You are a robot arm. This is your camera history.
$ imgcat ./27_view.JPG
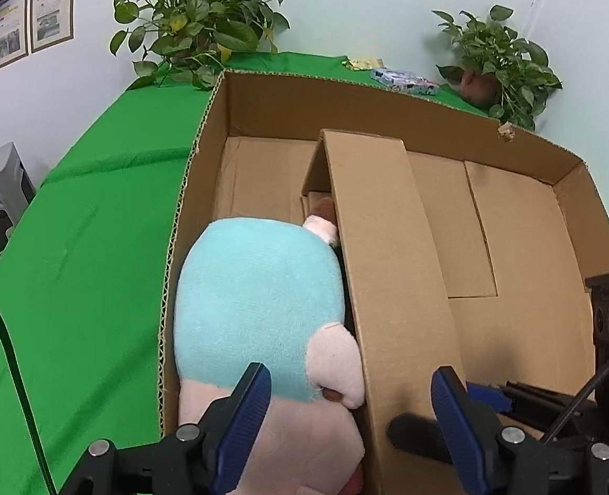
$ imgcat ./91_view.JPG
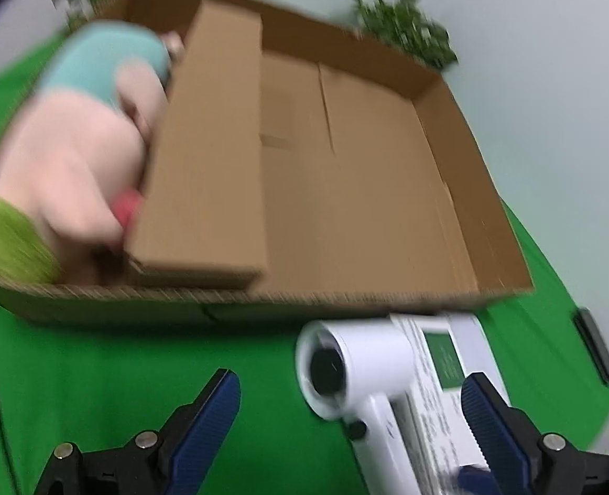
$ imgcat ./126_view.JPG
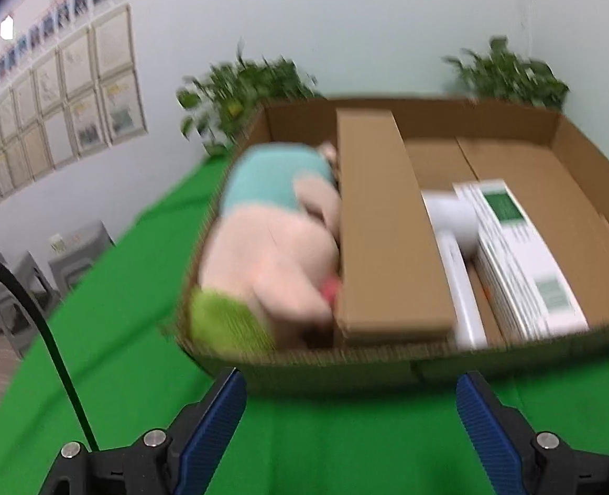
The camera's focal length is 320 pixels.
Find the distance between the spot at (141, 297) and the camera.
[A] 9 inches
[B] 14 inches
[B] 14 inches
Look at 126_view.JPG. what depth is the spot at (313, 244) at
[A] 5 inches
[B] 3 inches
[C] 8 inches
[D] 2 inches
[C] 8 inches
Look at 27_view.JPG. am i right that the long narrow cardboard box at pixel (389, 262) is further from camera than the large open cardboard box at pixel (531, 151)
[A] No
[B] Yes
[A] No
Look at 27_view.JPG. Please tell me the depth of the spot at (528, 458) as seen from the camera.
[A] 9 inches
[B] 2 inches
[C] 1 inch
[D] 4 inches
[B] 2 inches
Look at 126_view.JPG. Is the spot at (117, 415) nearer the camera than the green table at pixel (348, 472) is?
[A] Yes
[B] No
[B] No
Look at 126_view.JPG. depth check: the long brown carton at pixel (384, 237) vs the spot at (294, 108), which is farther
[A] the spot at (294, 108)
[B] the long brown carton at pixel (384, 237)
[A] the spot at (294, 108)
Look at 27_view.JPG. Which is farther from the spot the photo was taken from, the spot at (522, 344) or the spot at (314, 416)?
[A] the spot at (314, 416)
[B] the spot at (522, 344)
[B] the spot at (522, 344)
